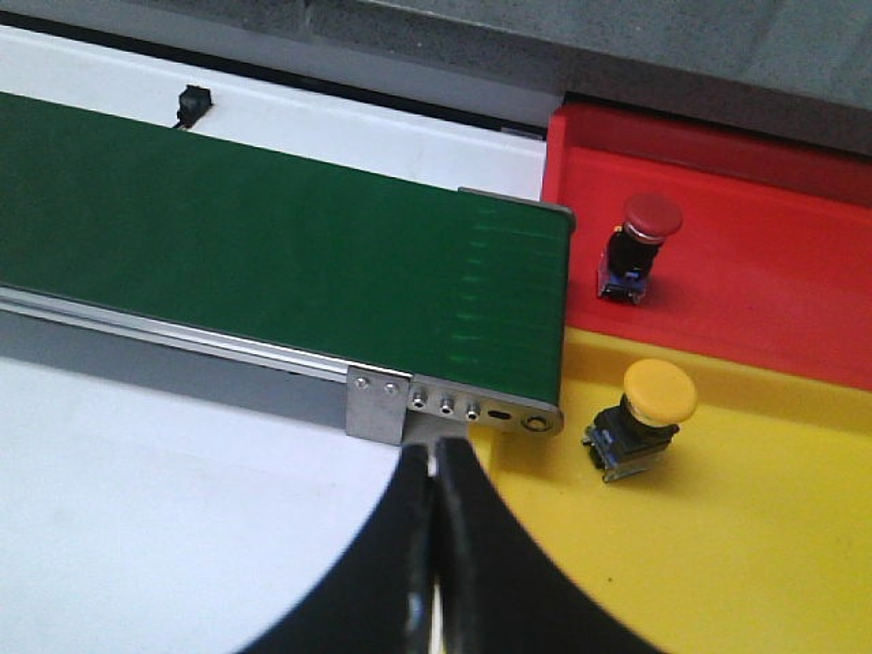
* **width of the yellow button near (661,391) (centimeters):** 4
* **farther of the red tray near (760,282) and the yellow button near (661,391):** red tray
